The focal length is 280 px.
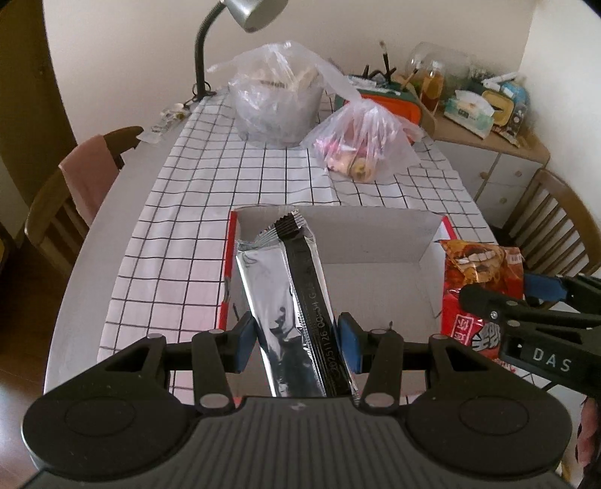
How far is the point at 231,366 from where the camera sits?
9.5cm

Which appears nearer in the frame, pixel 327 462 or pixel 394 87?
pixel 327 462

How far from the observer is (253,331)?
0.430 ft

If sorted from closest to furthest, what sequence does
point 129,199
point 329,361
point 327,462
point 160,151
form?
point 327,462 < point 329,361 < point 129,199 < point 160,151

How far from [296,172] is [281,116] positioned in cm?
12.5

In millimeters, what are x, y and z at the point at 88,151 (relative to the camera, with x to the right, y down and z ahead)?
(-535, -253, 537)

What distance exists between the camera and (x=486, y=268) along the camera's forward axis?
0.532ft

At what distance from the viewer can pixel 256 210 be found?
318 mm

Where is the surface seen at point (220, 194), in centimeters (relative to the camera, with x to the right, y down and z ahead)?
(-13.8, -9.9, 48.3)

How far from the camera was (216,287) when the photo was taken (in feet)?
1.207

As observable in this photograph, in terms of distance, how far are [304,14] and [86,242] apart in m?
0.840

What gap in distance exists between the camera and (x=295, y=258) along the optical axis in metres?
0.141

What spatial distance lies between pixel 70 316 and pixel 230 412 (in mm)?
421

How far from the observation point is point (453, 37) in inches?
26.12

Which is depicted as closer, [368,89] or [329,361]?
[329,361]

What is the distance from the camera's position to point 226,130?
2.057 ft

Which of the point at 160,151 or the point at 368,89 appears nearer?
the point at 368,89

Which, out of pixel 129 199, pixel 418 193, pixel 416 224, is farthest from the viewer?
pixel 418 193

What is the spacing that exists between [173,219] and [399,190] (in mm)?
420

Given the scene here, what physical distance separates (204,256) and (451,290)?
0.332 metres

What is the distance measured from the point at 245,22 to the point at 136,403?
2.112 feet

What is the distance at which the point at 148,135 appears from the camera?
610 mm

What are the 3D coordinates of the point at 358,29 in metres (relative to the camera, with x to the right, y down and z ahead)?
(0.192, -0.699, 0.676)
